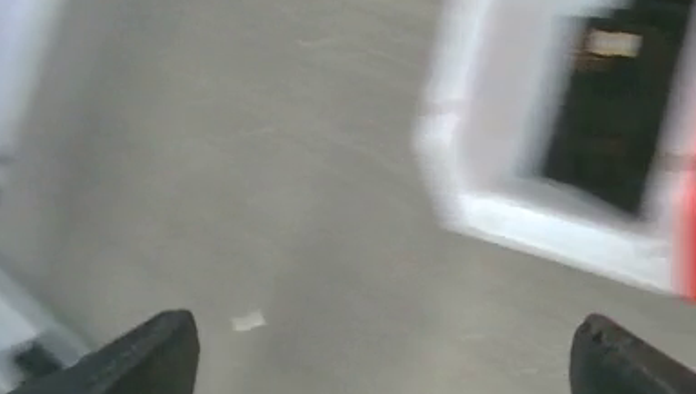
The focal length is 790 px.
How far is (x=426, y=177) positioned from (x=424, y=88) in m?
0.053

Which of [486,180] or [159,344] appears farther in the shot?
[486,180]

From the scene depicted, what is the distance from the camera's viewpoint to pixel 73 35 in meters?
0.672

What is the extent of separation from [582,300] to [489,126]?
103 mm

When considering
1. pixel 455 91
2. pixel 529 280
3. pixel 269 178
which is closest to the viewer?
pixel 455 91

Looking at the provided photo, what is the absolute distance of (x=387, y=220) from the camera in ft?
1.555

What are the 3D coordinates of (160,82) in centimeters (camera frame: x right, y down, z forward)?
(-13.9, -8.5, 60.2)

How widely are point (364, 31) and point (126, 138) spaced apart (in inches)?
9.03

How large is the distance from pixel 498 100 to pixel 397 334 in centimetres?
15.8

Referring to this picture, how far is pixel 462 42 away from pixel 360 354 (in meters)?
0.208

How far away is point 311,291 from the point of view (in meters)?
0.504

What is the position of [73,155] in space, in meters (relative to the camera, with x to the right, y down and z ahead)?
(-0.224, -0.034, 0.661)

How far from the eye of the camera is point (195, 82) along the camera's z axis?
0.581 metres

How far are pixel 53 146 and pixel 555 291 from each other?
45.6 centimetres

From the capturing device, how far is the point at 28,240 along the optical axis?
2.266 ft

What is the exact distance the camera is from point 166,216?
58.8 cm

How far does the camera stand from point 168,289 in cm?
58.3

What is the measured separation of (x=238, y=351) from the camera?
1.764 ft

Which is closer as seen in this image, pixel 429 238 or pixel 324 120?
pixel 429 238

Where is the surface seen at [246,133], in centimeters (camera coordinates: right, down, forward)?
(-6.9, -4.3, 54.7)

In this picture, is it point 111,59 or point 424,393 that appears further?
point 111,59

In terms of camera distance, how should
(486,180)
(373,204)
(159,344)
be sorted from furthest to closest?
1. (373,204)
2. (486,180)
3. (159,344)

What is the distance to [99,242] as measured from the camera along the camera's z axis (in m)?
0.634
